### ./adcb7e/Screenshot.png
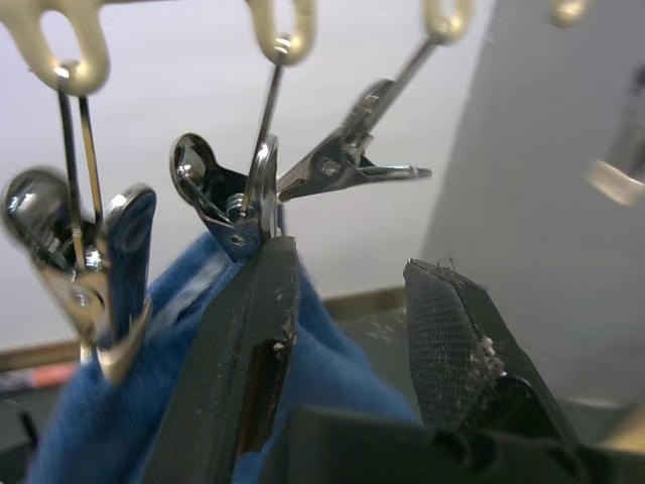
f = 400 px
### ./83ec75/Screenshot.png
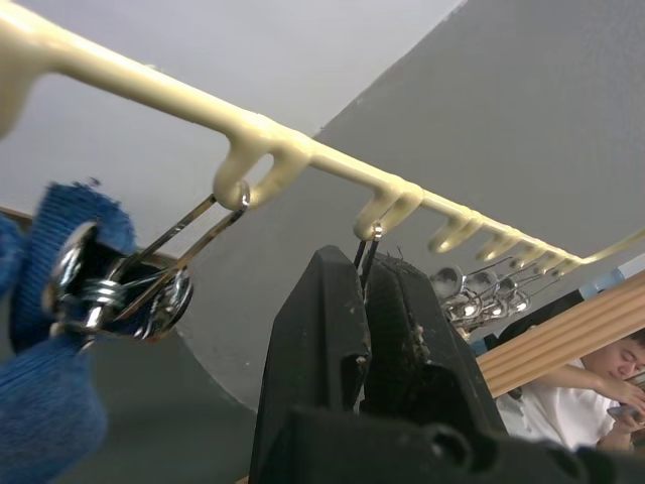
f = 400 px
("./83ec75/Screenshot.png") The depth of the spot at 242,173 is 83 mm.
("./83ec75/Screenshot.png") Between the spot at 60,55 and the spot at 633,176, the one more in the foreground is the spot at 60,55.
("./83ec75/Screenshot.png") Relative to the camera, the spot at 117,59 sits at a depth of 62 mm.
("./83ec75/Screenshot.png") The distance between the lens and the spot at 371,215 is 100 mm.
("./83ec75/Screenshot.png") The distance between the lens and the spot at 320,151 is 84 mm.
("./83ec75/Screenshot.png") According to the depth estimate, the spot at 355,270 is 83 mm from the camera.
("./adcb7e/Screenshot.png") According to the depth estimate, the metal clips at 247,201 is 95 mm from the camera.
